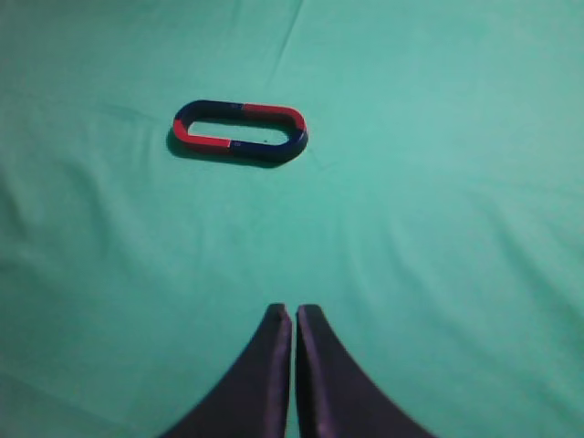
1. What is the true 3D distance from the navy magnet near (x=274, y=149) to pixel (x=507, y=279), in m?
I get 0.27 m.
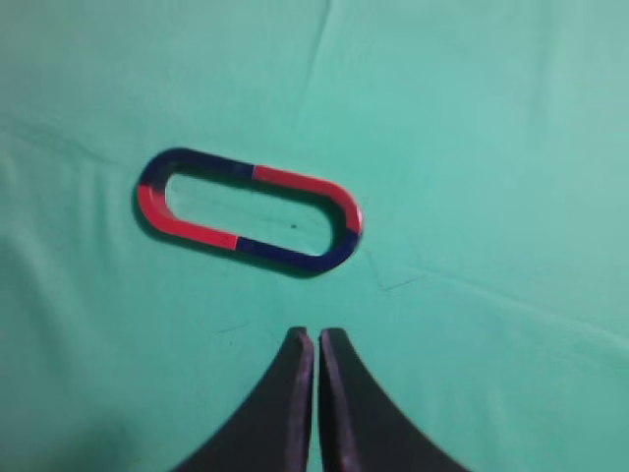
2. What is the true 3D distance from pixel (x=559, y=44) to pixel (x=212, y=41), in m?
I get 0.27 m.
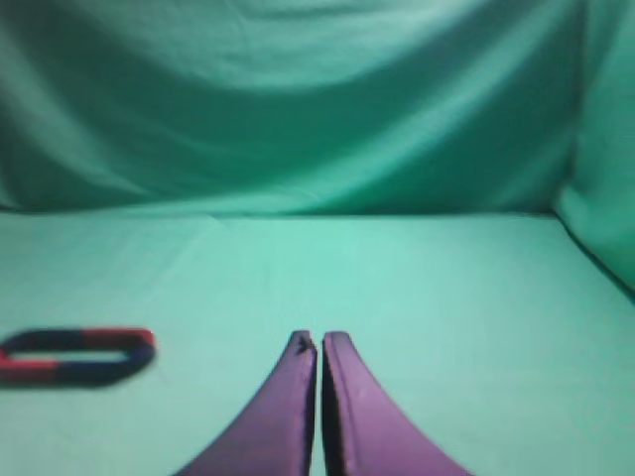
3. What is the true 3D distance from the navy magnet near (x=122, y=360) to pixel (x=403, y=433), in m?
I get 0.40 m.
